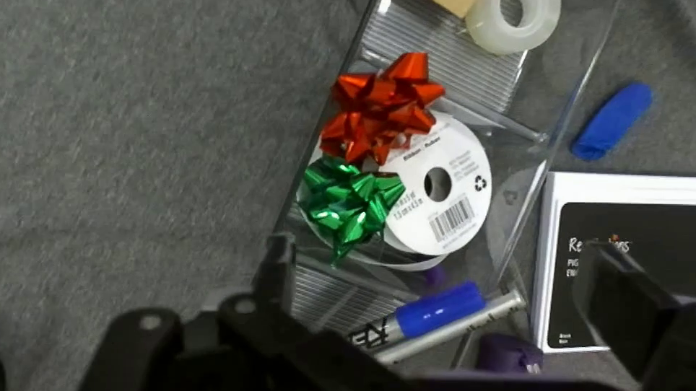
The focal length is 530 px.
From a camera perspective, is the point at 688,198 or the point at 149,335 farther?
the point at 688,198

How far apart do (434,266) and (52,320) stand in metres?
0.22

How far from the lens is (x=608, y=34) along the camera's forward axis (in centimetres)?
35.1

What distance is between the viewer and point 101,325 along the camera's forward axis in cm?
30.2

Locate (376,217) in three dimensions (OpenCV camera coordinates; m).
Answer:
(0.014, 0.011, 0.267)

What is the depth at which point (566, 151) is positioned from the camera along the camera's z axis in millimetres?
357

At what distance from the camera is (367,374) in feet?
0.28

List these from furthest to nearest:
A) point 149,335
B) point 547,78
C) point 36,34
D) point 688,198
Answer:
point 688,198 → point 547,78 → point 36,34 → point 149,335

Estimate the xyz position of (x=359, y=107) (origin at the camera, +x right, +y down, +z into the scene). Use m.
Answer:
(0.006, -0.042, 0.253)

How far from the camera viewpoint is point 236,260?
1.032ft

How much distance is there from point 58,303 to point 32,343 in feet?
0.09

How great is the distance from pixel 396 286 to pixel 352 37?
151mm

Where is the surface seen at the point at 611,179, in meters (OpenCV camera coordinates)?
(0.174, -0.010, 0.352)

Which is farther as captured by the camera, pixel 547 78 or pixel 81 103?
pixel 547 78

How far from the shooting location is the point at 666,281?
1.222ft

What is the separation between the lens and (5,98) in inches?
10.86

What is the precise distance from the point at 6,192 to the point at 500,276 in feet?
0.96

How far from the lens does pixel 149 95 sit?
291 millimetres

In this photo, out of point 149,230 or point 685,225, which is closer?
point 149,230

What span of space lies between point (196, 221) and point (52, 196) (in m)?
0.08

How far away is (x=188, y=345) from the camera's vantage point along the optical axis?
4.27 inches

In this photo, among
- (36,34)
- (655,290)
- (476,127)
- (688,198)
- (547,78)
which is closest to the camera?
(655,290)

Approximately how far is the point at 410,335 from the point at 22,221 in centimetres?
21.7
